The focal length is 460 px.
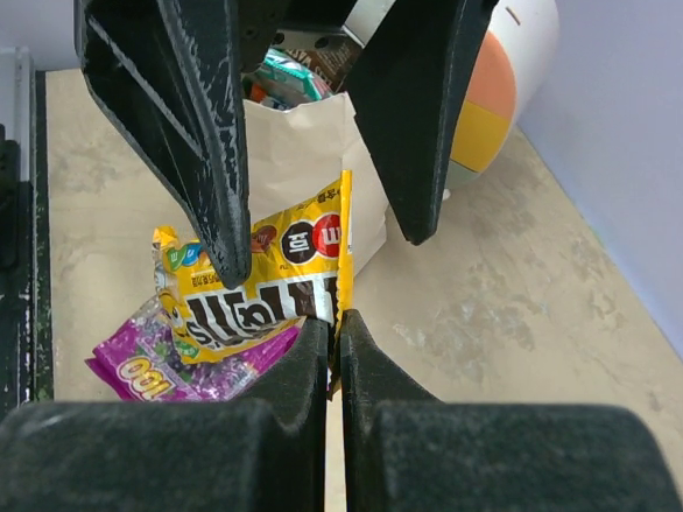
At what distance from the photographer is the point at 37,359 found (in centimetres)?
46.4

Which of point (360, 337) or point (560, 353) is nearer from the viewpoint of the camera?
point (360, 337)

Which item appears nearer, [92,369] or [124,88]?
[124,88]

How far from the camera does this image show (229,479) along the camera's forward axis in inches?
1.22

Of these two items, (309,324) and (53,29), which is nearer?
(309,324)

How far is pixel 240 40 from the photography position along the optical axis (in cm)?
15.3

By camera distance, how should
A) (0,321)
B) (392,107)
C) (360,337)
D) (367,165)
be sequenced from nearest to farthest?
(360,337) < (392,107) < (367,165) < (0,321)

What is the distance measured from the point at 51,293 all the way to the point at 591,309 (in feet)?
2.139

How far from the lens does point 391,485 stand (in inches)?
1.31

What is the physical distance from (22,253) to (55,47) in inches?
14.74

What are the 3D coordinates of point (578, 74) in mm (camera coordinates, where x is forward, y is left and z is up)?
(653, -337, 258)

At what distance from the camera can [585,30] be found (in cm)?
63.2

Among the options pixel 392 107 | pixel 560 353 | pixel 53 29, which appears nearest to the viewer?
pixel 392 107

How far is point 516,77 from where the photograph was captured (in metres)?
0.467

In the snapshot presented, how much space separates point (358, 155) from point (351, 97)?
17.6cm

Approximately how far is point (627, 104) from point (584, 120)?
6.8 cm

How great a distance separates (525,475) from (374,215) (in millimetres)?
453

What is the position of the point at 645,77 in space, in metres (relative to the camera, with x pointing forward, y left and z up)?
(0.566, -0.374, 0.219)

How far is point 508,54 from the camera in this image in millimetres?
454

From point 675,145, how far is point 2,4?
2.958ft

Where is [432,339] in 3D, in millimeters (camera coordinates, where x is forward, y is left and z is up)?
(534, -107, -98)

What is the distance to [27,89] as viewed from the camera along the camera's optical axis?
659 mm

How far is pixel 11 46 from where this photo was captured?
686mm
